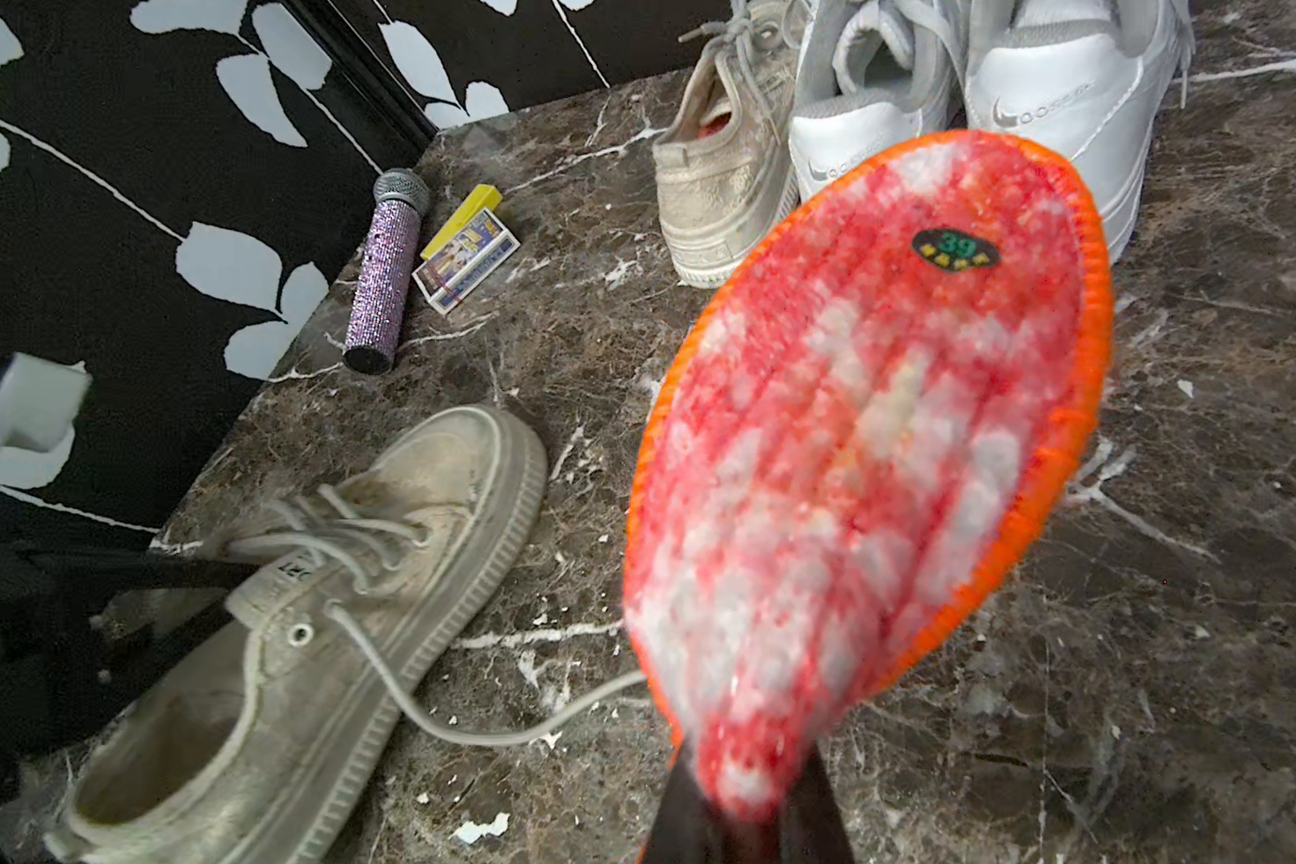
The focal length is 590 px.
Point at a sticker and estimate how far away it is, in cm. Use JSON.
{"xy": [954, 251], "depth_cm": 11.8}
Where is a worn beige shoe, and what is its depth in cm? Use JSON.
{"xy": [209, 805], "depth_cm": 23.7}
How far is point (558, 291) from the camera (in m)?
0.464
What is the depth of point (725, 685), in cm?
7.8
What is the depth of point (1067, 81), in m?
0.221
